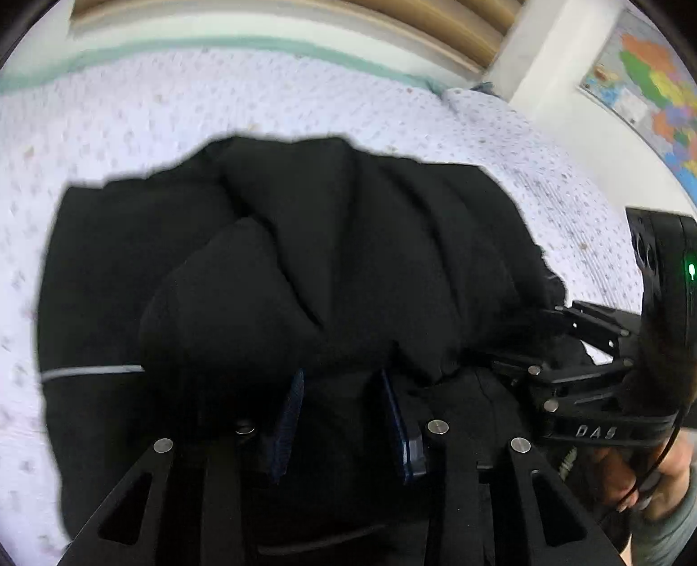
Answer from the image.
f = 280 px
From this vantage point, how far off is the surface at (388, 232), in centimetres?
That's 11.9 centimetres.
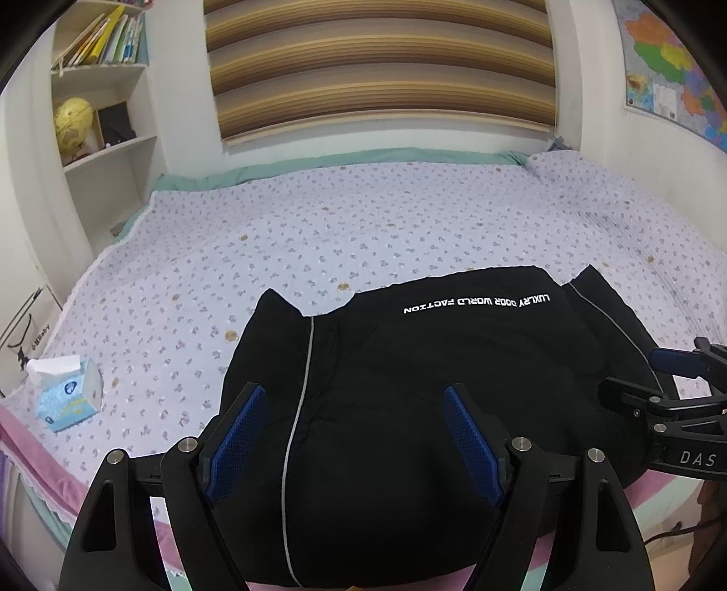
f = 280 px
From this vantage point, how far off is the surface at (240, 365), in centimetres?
That's 24.3 centimetres.
